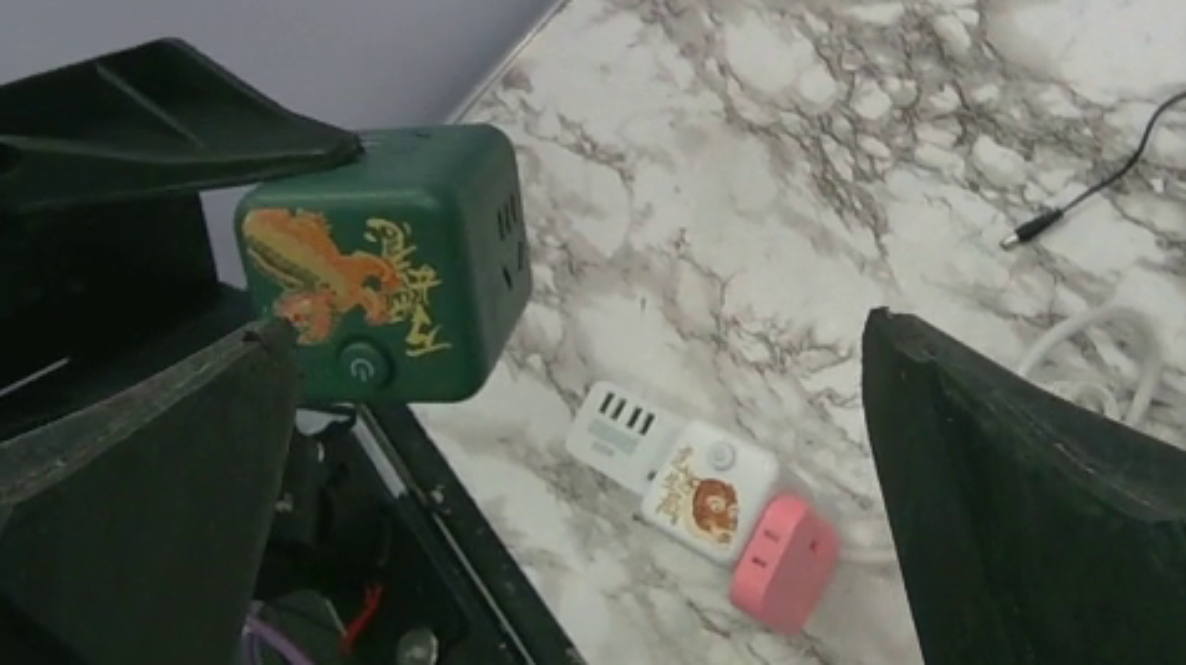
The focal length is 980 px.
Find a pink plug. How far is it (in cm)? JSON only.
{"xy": [791, 556], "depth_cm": 43.8}
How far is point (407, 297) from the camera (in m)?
0.227
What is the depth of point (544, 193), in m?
0.726
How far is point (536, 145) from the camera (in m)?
0.753
